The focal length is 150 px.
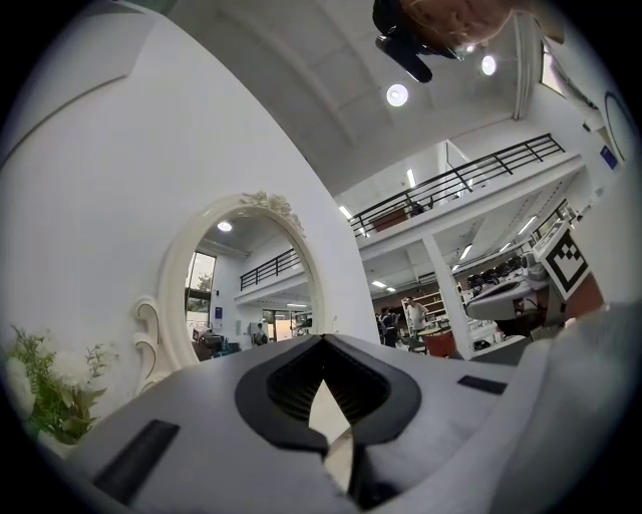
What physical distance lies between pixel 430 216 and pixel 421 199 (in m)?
0.742

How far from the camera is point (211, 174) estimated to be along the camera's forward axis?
0.358 metres

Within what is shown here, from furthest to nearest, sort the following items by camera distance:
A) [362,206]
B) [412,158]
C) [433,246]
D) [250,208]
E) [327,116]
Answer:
[362,206], [412,158], [327,116], [433,246], [250,208]

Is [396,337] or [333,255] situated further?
[396,337]

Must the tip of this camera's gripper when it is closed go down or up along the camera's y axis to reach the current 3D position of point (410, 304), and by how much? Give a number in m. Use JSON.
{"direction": "down", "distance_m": 1.502}

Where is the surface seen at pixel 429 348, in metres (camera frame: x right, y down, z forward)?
(2.157, 1.847, 2.377)

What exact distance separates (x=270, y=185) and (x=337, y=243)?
58.4 centimetres

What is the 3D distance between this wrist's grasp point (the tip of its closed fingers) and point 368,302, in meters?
1.180

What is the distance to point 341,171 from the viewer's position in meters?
4.380

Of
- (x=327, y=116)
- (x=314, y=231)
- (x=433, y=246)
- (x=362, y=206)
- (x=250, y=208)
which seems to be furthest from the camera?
(x=362, y=206)

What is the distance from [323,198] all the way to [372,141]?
406.7 cm

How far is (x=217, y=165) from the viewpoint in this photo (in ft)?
1.262

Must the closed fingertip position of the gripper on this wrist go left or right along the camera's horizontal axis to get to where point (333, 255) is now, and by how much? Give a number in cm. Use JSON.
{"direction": "right", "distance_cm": 5.8}

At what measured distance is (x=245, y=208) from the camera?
0.422 metres

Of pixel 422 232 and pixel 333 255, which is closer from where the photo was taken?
pixel 333 255

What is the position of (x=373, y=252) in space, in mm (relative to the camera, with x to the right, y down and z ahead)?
(1172, -105, 3343)

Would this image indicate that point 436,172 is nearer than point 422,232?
No

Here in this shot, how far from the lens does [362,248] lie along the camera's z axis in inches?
138.56

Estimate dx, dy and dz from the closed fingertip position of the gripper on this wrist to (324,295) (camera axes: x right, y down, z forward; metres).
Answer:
(0.001, 0.106, 0.500)

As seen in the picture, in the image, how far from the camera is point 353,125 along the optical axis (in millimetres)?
3382

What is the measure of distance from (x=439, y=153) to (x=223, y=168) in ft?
19.705

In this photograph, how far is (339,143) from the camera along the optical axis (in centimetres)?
378.0

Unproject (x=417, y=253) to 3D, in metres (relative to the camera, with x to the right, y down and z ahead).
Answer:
(2.454, -0.092, 3.507)

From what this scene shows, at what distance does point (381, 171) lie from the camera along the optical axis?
166.05 inches

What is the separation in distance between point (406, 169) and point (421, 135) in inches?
46.10

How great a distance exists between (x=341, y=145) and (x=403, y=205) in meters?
2.536

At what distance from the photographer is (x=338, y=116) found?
3230mm
